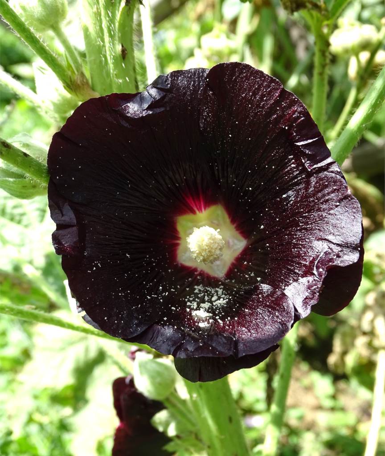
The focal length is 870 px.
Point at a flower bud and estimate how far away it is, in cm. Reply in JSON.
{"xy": [352, 38], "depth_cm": 39.0}
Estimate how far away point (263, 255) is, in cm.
26.6
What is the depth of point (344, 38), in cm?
39.3
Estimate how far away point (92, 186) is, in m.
0.254
